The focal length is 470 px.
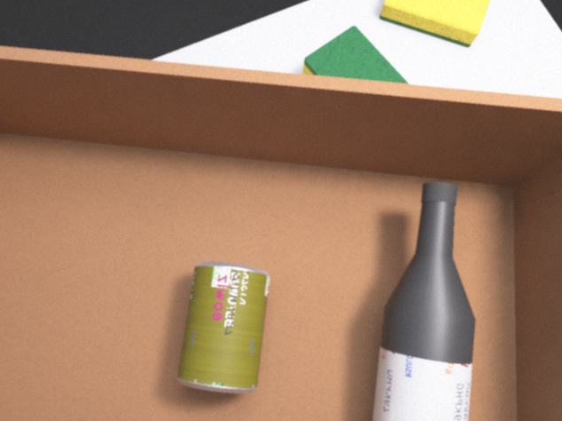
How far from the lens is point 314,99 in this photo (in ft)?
1.26

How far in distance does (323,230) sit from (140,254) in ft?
0.64

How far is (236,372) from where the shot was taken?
0.40 meters

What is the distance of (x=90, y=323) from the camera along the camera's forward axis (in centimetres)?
47.8

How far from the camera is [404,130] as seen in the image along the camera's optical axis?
421mm

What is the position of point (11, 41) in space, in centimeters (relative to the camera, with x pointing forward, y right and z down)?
(150.8, -88.5, -55.6)

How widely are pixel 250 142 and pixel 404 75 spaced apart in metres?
0.21

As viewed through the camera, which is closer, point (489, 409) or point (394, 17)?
point (489, 409)

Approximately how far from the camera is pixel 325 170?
1.728 feet

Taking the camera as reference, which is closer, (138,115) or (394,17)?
(138,115)

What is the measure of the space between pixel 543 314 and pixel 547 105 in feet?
0.63

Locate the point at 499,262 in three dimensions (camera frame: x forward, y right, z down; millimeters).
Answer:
(504, 226, 54)

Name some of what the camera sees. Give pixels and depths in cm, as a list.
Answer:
- bottle (428, 327): 39.0 cm
- can (224, 328): 40.9 cm

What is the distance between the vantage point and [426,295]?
0.40 m

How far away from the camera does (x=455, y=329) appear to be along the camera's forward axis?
0.39 metres

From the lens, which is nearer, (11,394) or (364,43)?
(11,394)

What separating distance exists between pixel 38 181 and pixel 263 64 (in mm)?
292

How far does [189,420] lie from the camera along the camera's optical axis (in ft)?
1.50
